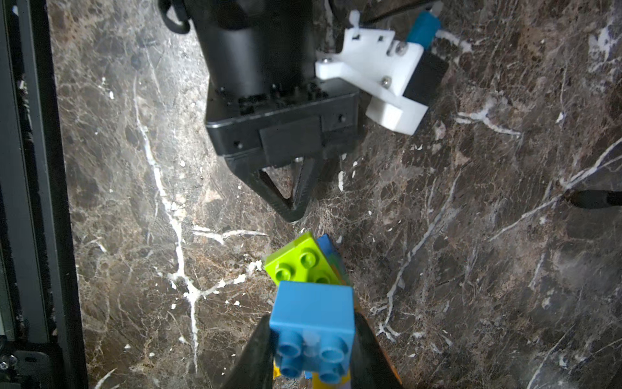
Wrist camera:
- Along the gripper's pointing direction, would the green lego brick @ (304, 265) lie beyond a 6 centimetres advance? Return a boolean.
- false
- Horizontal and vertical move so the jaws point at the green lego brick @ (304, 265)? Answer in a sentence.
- You point straight at the green lego brick @ (304, 265) after moving 0.3 centimetres left and 0.8 centimetres up.
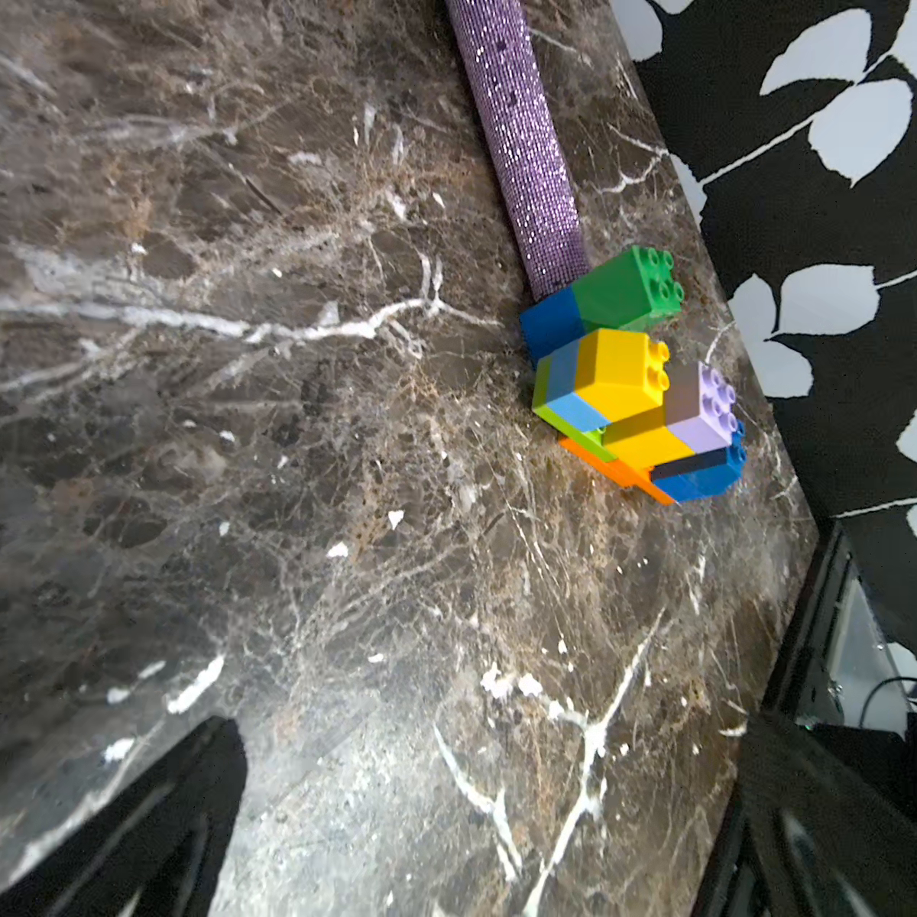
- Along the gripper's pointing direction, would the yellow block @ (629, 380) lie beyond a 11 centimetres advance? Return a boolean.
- true
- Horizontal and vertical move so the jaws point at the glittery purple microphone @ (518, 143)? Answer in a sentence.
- You point straight at the glittery purple microphone @ (518, 143) after moving 2.0 centimetres right and 9.9 centimetres up.
